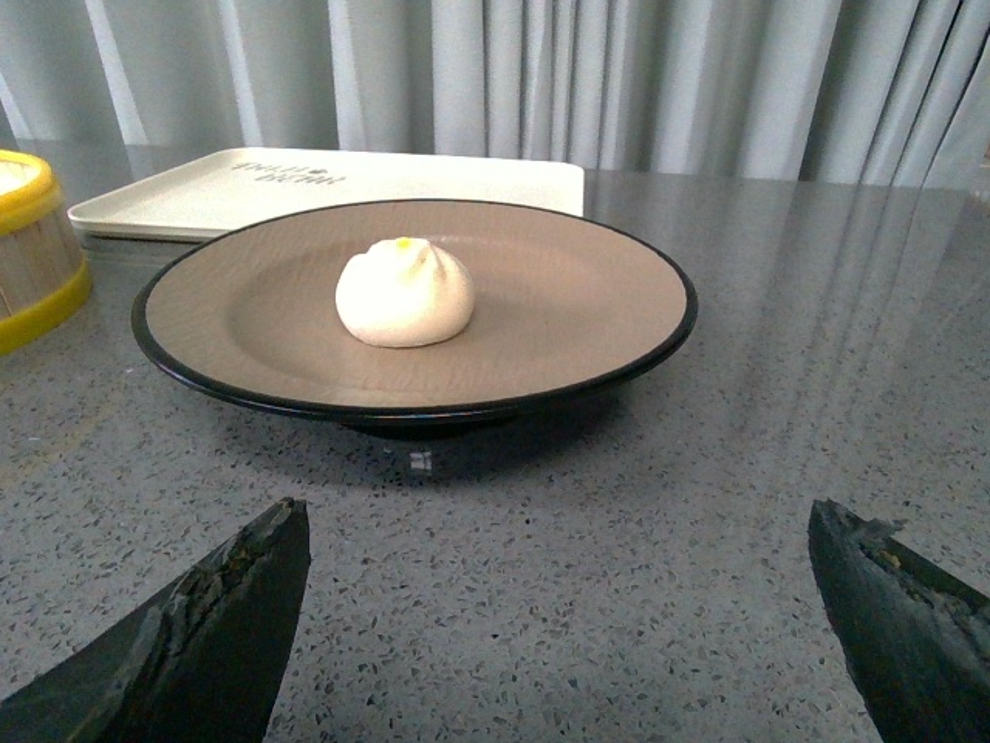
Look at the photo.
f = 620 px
- How far to the left or right of where the gripper is pointing is the plate at pixel (582, 305)?
- 0.031 meters right
- How far does the TCP still need to travel forward to reach the level of the plate at pixel (582, 305)?
- About 0.188 meters
